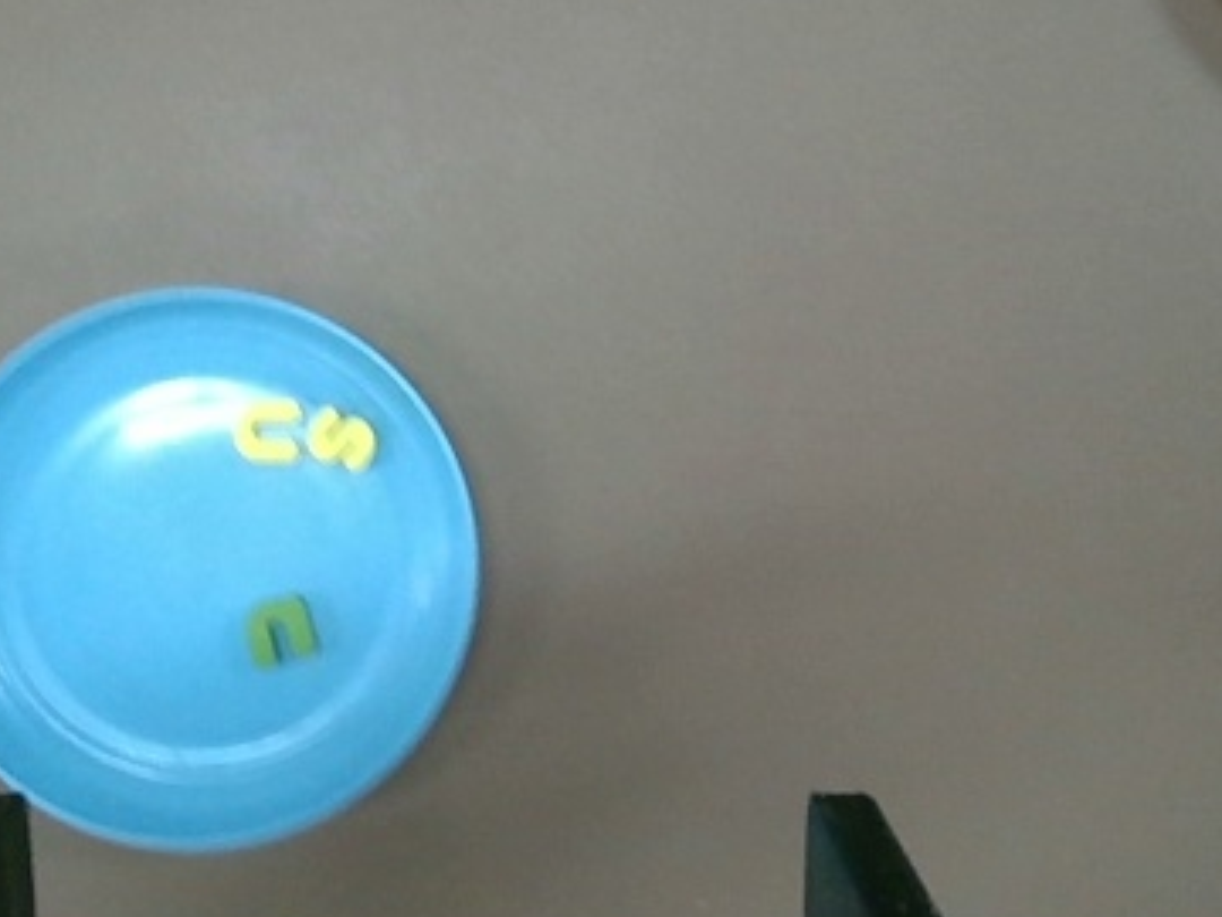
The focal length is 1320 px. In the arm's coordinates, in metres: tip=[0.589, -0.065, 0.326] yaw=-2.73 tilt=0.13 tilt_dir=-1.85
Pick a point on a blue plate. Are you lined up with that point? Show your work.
Blue plate: at (198, 555)
Where the gripper would land: (410, 501)
Gap right in the picture ~ -0.078 m
Gap up in the picture ~ -0.018 m
Picture right, in the arm's axes = (cos(yaw), sin(yaw)) = (cos(-2.73), sin(-2.73)) = (-0.916, -0.400)
Picture up, in the arm's axes = (-sin(yaw), cos(yaw)) = (0.400, -0.916)
Move = gap right * picture right + gap up * picture up = -0.078 * (-0.916, -0.400) + (-0.018) * (0.400, -0.916) = (0.064, 0.048) m
Goal = tip + move = (0.589, -0.065) + (0.064, 0.048) = (0.653, -0.017) m
Distance to move = sqrt(0.064**2 + 0.048**2) = 0.080 m
Lined up (within 0.02 m)? 0.080 >= 0.02, so no
